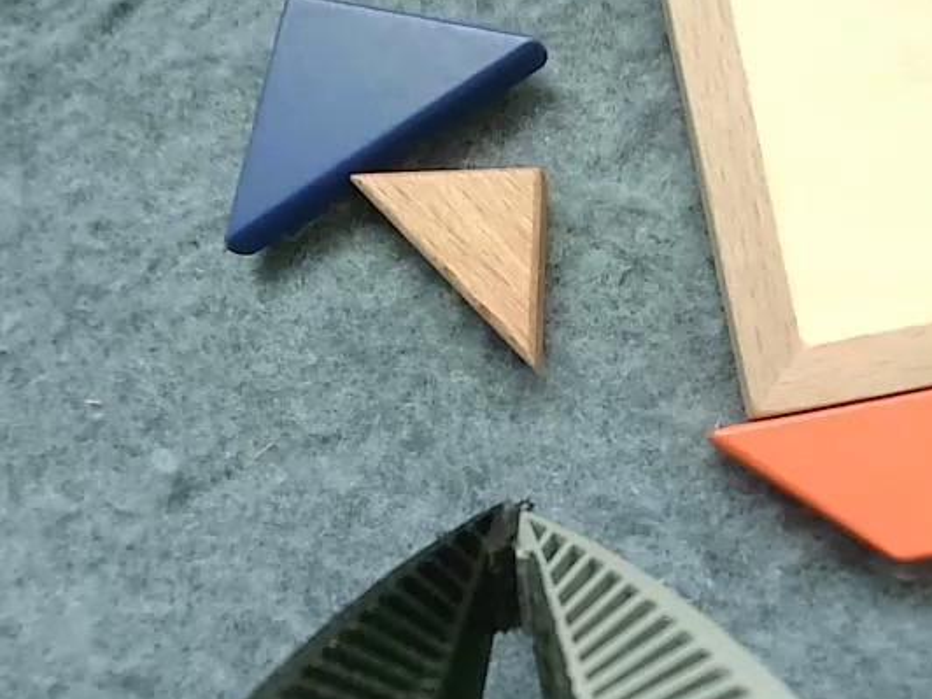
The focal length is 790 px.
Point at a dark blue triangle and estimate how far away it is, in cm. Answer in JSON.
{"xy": [363, 81], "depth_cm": 13.7}
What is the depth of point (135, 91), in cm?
15.4
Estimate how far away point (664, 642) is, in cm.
9.4
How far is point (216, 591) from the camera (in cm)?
14.4
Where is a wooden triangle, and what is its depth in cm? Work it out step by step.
Position in the image: (473, 221)
Edges: (443, 273), (542, 177)
Size in pixels = √((542 − 443)² + (273 − 177)²) = 138 px
Actual size ≈ 2.3 cm
Distance from the camera = focal length × actual size ÷ size in pixels = 790 × 2.3 ÷ 138 = 13.2 cm
